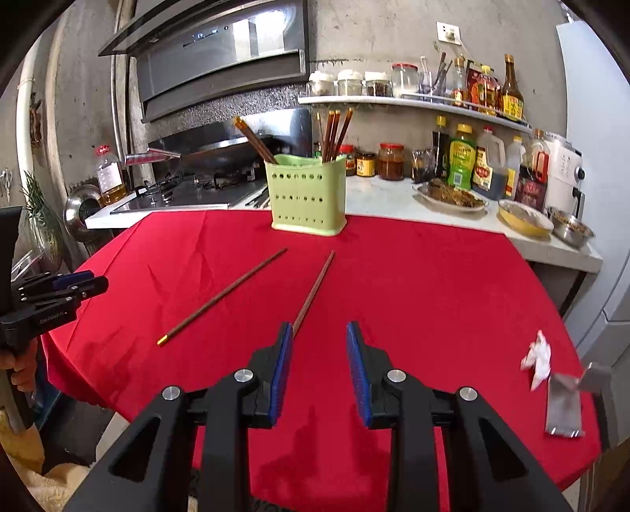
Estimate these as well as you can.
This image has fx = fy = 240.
[request] Tell me the distance between the camera and the spot at pixel (525, 284). Use cm.
[reply] 29.4 cm
[request] Under 70 cm from the camera, the spot at pixel (440, 309)? Return a boolean.
[reply] true
[request] Depth of the spot at pixel (188, 313) from the viewer? Use cm.
[reply] 28.5 cm
[request] hey which is further back, the spot at pixel (343, 296) or the spot at pixel (224, 169)
[reply] the spot at pixel (224, 169)
[request] What margin of depth does the spot at pixel (372, 214) have over the spot at pixel (438, 371)? Use cm.
[reply] 32.3 cm
[request] Please determine how far apart the spot at pixel (440, 309) and the spot at pixel (343, 296) are. Use cm.
[reply] 12.7 cm
